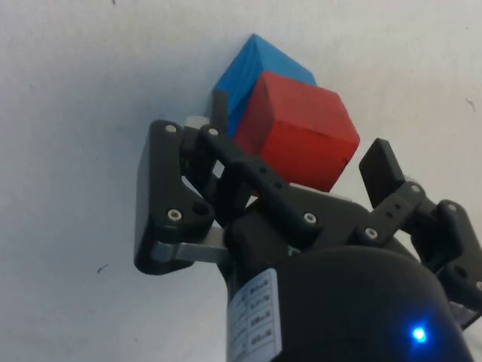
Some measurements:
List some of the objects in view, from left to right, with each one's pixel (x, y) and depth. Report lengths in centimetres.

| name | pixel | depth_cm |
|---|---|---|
| blue cube | [257, 55] | 26.8 |
| red cube | [305, 132] | 20.8 |

